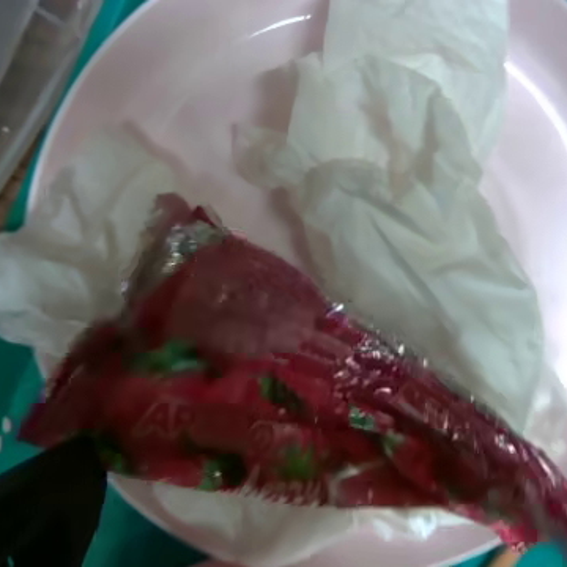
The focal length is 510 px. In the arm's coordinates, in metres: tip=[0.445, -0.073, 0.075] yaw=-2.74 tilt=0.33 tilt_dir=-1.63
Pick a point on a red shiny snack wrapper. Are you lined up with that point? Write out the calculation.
Red shiny snack wrapper: pixel (238, 391)
Going straight down, the gripper lands at: (333, 426)
Error right in the picture ≈ -0.019 m
Error up in the picture ≈ 0.010 m
Picture right, in the arm's axes = (cos(yaw), sin(yaw)) = (cos(-2.74), sin(-2.74)) = (-0.920, -0.391)
Picture up, in the arm's axes = (-sin(yaw), cos(yaw)) = (0.391, -0.920)
Move = error right × picture right + error up × picture up = -0.019 × (-0.920, -0.391) + 0.010 × (0.391, -0.920) = (0.021, -0.002) m
Target = tip + move = (0.445, -0.073) + (0.021, -0.002) = (0.466, -0.075) m
Length of the move = √(0.021² + (-0.002)²) = 0.021 m
Lined up (within 0.02 m)? 0.021 ≥ 0.02, so no
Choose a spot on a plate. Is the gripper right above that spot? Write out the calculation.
Plate: pixel (181, 79)
Going straight down, the gripper lands at: (333, 426)
Error right in the picture ≈ -0.037 m
Error up in the picture ≈ 0.082 m
Picture right, in the arm's axes = (cos(yaw), sin(yaw)) = (cos(-2.74), sin(-2.74)) = (-0.920, -0.391)
Picture up, in the arm's axes = (-sin(yaw), cos(yaw)) = (0.391, -0.920)
Move = error right × picture right + error up × picture up = -0.037 × (-0.920, -0.391) + 0.082 × (0.391, -0.920) = (0.066, -0.061) m
Target = tip + move = (0.445, -0.073) + (0.066, -0.061) = (0.511, -0.134) m
Length of the move = √(0.066² + (-0.061)²) = 0.090 m
Lined up (within 0.02 m)? 0.090 ≥ 0.02, so no
